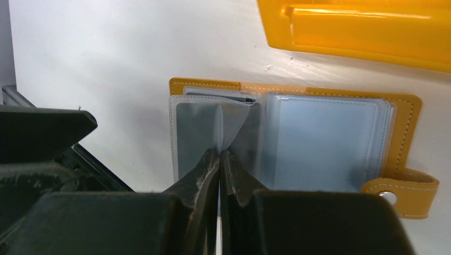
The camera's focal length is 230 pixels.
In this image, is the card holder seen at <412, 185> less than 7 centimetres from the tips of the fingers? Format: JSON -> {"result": false}
